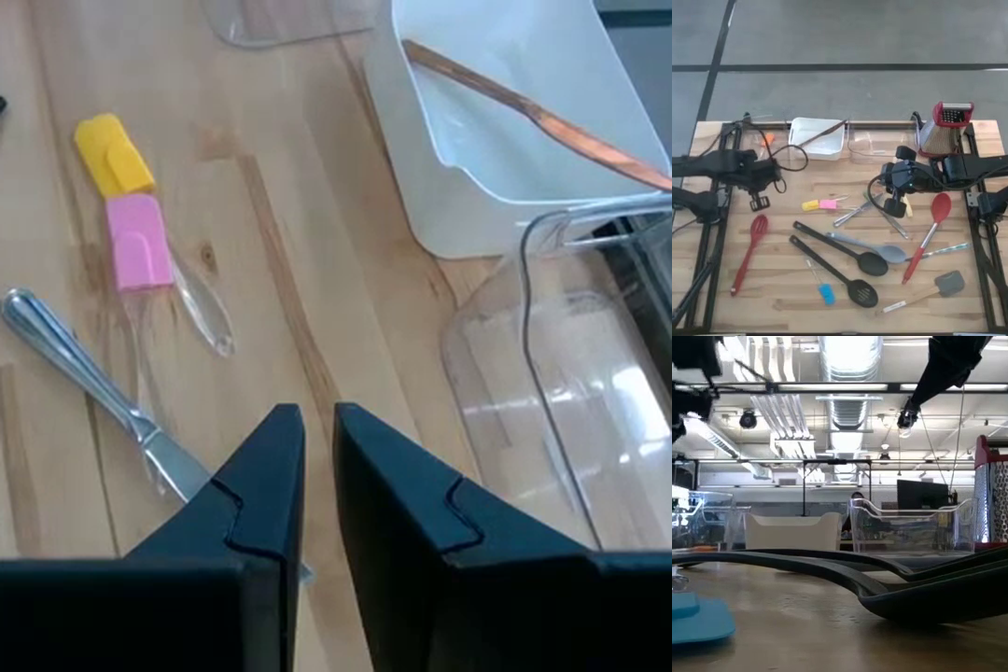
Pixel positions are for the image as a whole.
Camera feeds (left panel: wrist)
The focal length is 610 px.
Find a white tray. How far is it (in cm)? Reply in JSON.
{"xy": [517, 130], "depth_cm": 43.5}
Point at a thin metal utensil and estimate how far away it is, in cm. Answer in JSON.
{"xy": [88, 382], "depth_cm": 31.6}
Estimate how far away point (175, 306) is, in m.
0.347
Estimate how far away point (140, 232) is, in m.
0.351
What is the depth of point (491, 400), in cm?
36.7
